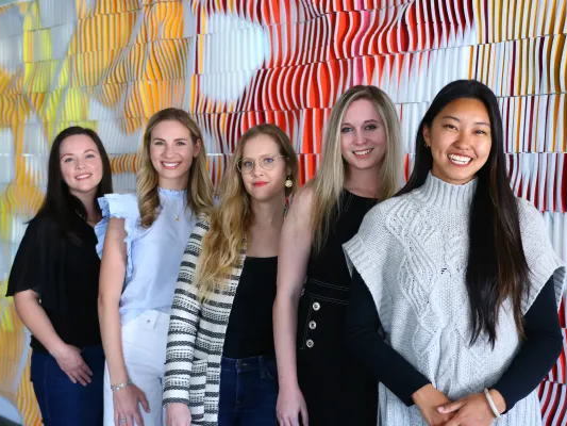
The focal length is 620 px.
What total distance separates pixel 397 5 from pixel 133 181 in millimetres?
1758

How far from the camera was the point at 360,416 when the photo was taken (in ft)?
5.95

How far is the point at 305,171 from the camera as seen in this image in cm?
281

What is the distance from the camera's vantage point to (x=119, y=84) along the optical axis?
359 cm

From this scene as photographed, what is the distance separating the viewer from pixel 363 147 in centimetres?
196

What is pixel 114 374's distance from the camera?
230 centimetres

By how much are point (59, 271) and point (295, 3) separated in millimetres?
1574

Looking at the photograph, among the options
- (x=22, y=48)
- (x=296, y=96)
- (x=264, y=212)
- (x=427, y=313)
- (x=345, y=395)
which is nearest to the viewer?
(x=427, y=313)

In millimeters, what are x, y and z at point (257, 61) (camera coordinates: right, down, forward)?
(-123, -732, 3012)

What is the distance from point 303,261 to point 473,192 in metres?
0.59

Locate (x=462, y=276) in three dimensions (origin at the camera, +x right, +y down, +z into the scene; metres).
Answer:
(0.44, 0.16, 1.53)

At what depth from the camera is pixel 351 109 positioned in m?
1.98

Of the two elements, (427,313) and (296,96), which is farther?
(296,96)

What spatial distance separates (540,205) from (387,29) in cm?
93

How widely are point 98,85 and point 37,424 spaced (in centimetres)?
228

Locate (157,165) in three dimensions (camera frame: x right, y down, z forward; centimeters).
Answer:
(-49, -19, 244)

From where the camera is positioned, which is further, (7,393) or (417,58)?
(7,393)

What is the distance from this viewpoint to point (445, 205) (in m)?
1.60

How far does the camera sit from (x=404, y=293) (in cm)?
157

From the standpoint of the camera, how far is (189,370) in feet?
6.67

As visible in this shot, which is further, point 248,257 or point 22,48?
point 22,48

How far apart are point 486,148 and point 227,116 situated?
1787 millimetres

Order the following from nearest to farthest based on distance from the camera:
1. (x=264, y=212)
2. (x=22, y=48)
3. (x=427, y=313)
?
(x=427, y=313) < (x=264, y=212) < (x=22, y=48)
